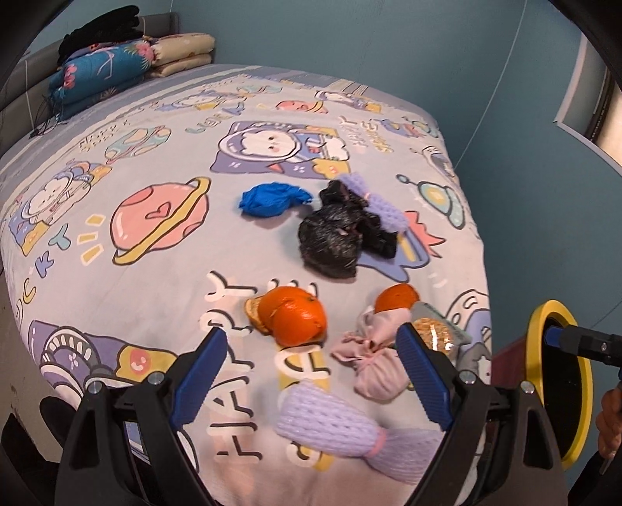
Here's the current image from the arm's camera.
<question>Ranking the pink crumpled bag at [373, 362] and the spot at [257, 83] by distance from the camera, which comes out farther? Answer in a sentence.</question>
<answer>I'd go with the spot at [257, 83].</answer>
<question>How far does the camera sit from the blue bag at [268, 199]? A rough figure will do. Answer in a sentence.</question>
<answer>It's about 27cm away.</answer>
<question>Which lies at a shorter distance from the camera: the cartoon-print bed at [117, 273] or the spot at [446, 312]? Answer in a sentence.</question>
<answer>The closer one is the cartoon-print bed at [117, 273].</answer>
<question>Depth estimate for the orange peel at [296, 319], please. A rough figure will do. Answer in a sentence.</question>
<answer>The camera is 18cm from the orange peel at [296, 319].</answer>
